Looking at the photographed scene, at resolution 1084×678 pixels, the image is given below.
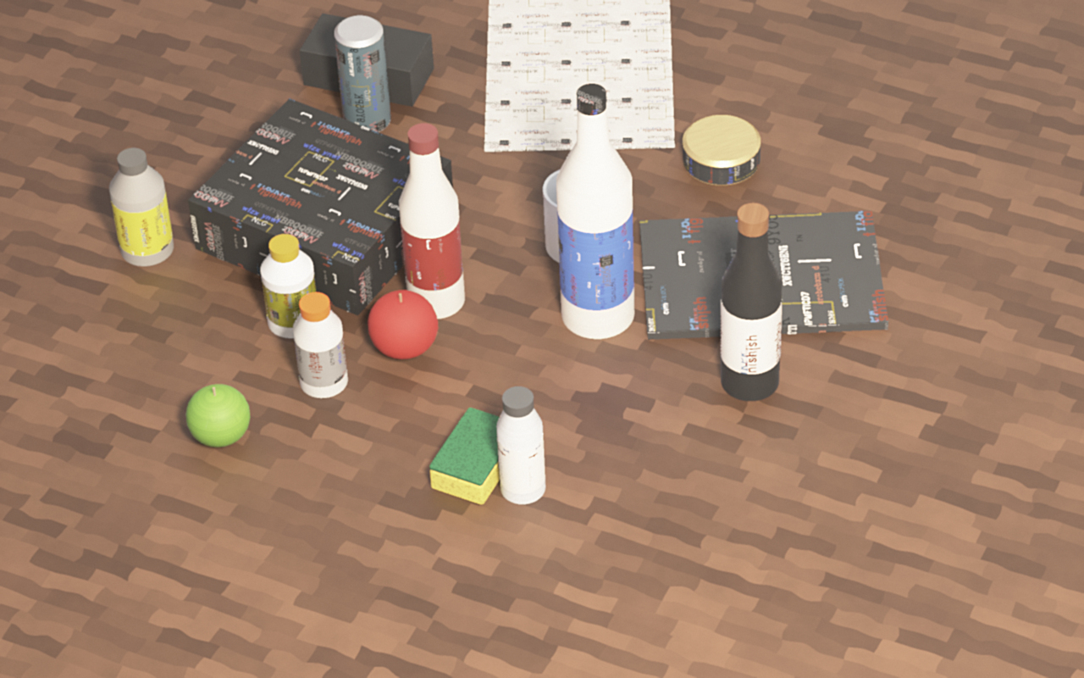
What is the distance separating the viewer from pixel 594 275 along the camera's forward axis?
3.140m

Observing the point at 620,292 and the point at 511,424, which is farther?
the point at 620,292

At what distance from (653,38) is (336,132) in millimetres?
425

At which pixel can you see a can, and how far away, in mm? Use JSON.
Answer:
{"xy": [362, 72], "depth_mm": 3375}

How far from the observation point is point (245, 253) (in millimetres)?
3277

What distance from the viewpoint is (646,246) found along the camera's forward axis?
10.776 ft

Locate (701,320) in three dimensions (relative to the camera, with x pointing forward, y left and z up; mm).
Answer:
(3202, -166, 19)

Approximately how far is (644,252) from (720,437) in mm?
271

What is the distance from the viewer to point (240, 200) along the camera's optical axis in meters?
3.267

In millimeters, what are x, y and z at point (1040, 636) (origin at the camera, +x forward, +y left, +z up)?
(2903, -469, -279)

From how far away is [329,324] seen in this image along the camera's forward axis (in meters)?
3.102

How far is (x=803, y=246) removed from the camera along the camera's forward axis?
3.276 m

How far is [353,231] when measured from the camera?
3226 mm

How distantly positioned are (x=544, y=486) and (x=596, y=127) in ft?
1.171

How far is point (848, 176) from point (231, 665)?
0.915 m

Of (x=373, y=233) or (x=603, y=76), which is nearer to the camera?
(x=373, y=233)

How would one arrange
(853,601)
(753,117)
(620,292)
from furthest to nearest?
(753,117) > (620,292) > (853,601)

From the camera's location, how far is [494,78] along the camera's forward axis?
3506 millimetres
